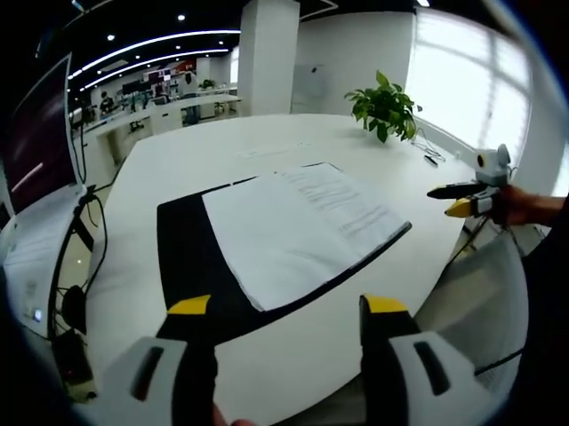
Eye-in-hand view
Give me the range from the camera to the spot at [332, 64].
230.3 cm

What's the range from the camera to the spot at [191, 221]?
32.6 cm

which is deeper the spot at [297, 326] or the spot at [438, 174]
the spot at [438, 174]

The spot at [276, 332]: less than 34 cm from camera?
yes

